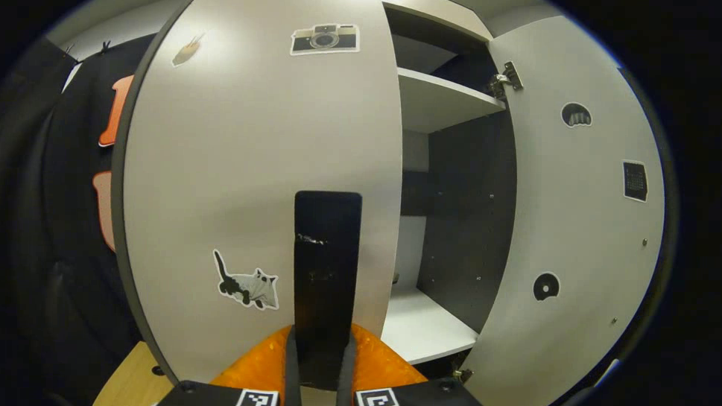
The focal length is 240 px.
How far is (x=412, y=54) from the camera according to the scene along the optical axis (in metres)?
0.43

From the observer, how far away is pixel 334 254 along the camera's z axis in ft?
0.33

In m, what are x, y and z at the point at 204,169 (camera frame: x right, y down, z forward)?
(-0.101, -0.027, 0.130)

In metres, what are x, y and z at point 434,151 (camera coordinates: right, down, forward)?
(0.173, -0.135, 0.526)

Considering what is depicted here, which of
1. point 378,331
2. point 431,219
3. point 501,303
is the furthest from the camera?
point 431,219

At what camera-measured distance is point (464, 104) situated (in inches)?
13.63

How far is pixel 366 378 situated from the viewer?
7.4 cm

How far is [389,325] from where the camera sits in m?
0.39

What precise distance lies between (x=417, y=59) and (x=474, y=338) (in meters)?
0.66

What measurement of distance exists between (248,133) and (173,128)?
0.06 m

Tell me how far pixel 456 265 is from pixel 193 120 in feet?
1.59

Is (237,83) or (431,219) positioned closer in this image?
(237,83)

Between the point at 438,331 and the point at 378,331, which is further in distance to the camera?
the point at 438,331

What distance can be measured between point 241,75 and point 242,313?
20.1 centimetres

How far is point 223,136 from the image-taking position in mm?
132

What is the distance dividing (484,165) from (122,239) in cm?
50.3

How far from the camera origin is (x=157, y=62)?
10.7 centimetres

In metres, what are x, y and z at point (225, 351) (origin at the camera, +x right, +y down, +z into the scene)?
(-0.109, 0.146, 0.141)

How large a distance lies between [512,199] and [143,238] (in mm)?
450

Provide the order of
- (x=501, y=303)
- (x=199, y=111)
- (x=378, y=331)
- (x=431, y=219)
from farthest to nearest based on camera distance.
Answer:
(x=431, y=219)
(x=501, y=303)
(x=378, y=331)
(x=199, y=111)

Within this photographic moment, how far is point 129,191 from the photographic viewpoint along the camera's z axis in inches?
4.50

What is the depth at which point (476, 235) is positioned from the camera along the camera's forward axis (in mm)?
399
